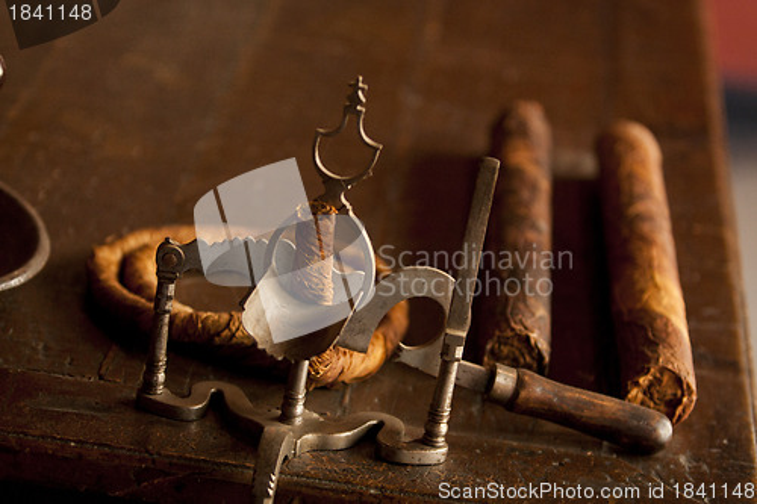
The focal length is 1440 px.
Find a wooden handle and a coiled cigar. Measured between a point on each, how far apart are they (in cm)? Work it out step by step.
Wooden handle: pixel (582, 410), depth ≈ 62.2 cm
Coiled cigar: pixel (217, 329), depth ≈ 64.3 cm
Offset in the image plane ≈ 16.4 cm
Depth offset = 64.3 − 62.2 = 2.1 cm
Total distance = √(offset in the image plane² + depth offset²) = √(16.4² + 2.1²) = 16.5 cm
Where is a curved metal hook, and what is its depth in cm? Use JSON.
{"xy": [329, 176], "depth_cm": 57.6}
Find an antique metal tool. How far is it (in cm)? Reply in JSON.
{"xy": [291, 412], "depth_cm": 59.9}
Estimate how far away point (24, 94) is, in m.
0.849
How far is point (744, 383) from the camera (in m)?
0.703
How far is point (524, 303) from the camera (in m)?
0.680
